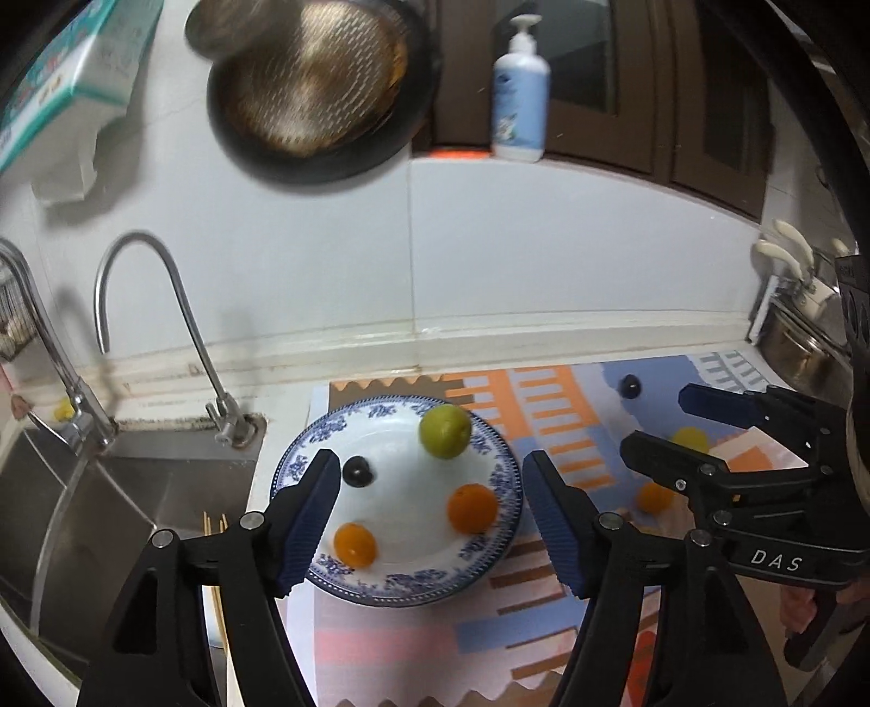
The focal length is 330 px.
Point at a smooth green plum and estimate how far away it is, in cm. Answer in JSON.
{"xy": [445, 431], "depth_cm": 28.3}
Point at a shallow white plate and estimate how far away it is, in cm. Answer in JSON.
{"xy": [492, 463], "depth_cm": 29.1}
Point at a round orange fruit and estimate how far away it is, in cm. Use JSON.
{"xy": [472, 509], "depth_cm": 22.9}
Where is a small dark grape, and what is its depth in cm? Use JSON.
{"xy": [356, 471], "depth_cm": 27.1}
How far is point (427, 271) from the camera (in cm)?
36.3
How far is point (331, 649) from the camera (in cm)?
16.5
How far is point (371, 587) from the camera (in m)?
0.198
